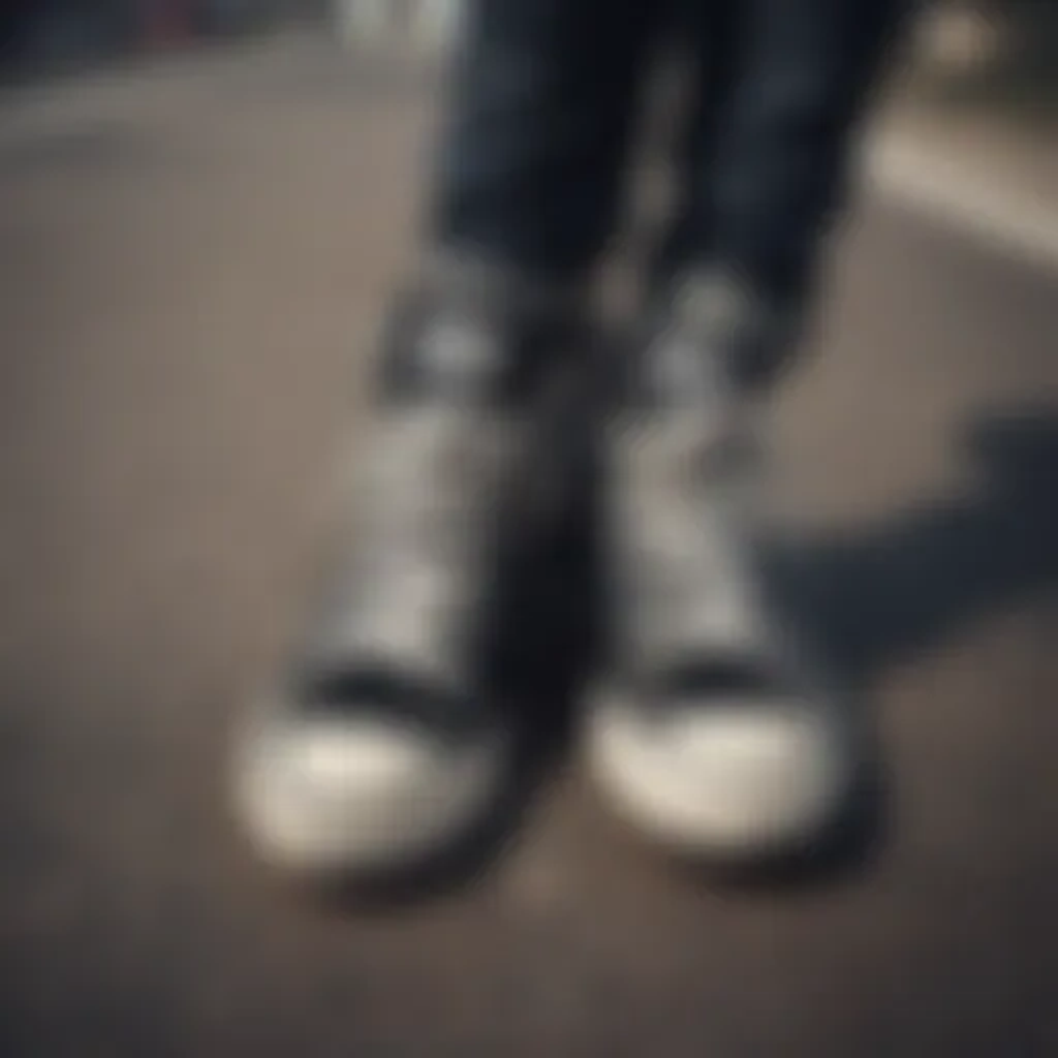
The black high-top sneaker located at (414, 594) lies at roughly 96 centimeters from the camera.
